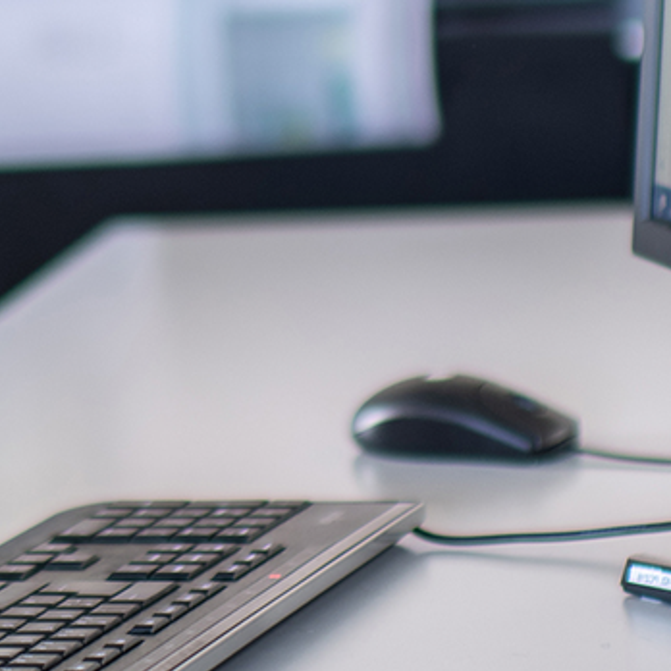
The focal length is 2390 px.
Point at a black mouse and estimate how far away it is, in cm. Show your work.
Position in the image: (461, 421)
Edges: (355, 415), (577, 429)
Apparent size = sqrt((577 - 355)^2 + (429 - 415)^2) = 222 px
True size: about 10.2 cm
Distance from the camera = focal length * true size / apparent size = 2390 * 10.2 / 222 = 109.8 cm
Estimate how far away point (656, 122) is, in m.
0.995
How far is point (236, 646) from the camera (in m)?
0.824
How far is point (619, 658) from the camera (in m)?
0.822
